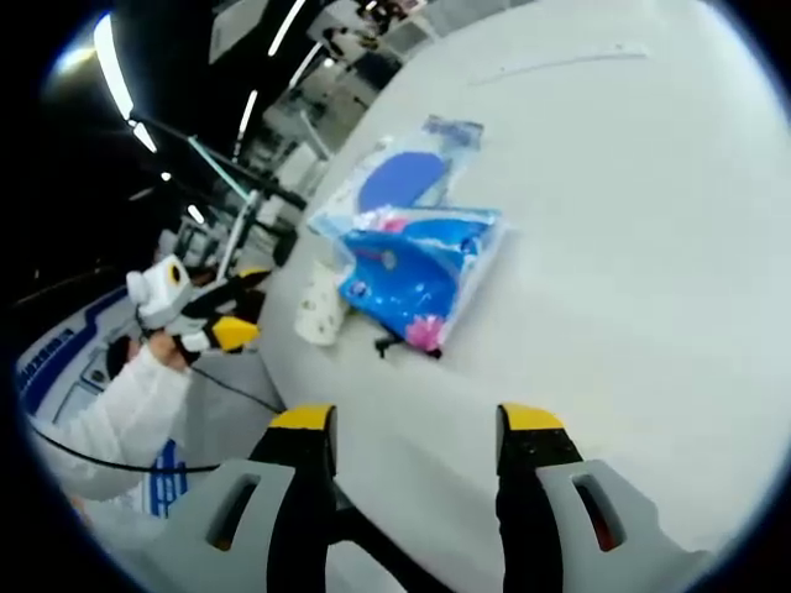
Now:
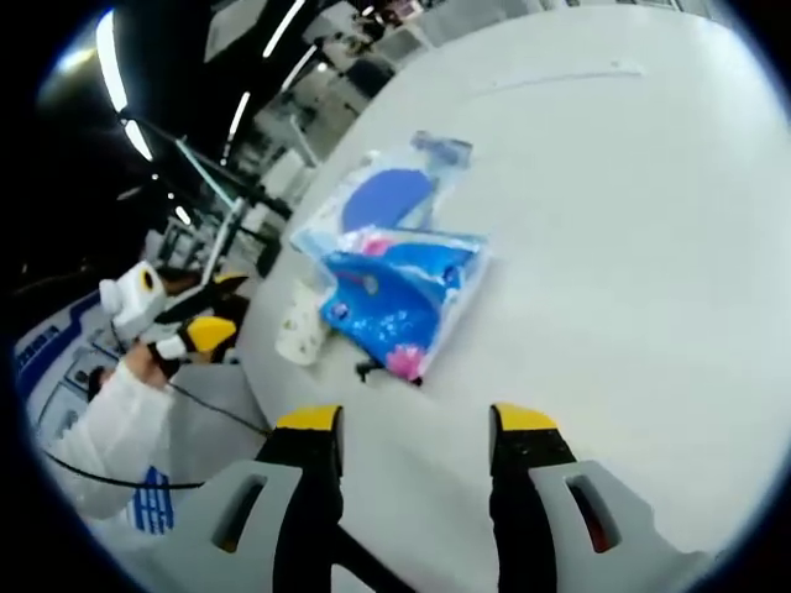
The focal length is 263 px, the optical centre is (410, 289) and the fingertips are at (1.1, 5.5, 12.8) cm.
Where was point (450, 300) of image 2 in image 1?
[468, 267]
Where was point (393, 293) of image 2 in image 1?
[411, 267]
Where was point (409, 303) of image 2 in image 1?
[427, 275]
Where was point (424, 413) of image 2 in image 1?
[442, 385]
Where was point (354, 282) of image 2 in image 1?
[372, 259]
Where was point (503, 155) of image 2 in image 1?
[513, 135]
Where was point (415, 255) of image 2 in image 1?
[432, 230]
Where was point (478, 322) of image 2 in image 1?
[495, 293]
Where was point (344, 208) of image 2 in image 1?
[359, 191]
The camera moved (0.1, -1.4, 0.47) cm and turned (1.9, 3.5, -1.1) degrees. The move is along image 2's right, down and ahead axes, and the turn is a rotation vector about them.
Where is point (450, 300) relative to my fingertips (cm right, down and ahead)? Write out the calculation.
Match in image 1: (468, 267)
Lens distortion: small
With the camera's turn undone = (468, 267) rotated by (-1.9, -3.5, 1.1) degrees = (452, 277)
Shift in y = 277 - 300 = -23 px
Pixels from centre = 277 - 289 = -12 px
Depth = (focal length · move down - pixels from centre · move ahead) / shift = (263 · (-1.4) - (-12) · 0.47) / (-23) = (-368.2 - (-5.64)) / (-23) = -362.56 / (-23) = 15.8 cm
Right of the camera = (x - centre x) · depth / focal length = (450 - 410) · 15.8 / 263 = 2.4 cm
Down from the camera = (y - centre y) · depth / focal length = (300 - 289) · 15.8 / 263 = 0.7 cm
From the fingertips = (right, down, depth) - fingertips = (2.4, 0.7, 15.8) - (1.1, 5.5, 12.8) = (1.3, -4.8, 3.0) cm
If I closed now, would that point be between the fingertips? no
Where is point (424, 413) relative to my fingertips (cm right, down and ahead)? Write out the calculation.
Match in image 1: (442, 385)
Lens distortion: too large to triangulate
Depth ≈ 17.4 cm
Right of the camera ≈ 1.0 cm
Down from the camera ≈ 8.9 cm
From the fingertips = (right, down, depth) - fingertips = (1.0, 8.9, 17.4) - (1.1, 5.5, 12.8) = (-0.1, 3.4, 4.6) cm
If I closed now, would that point be between the fingertips? no
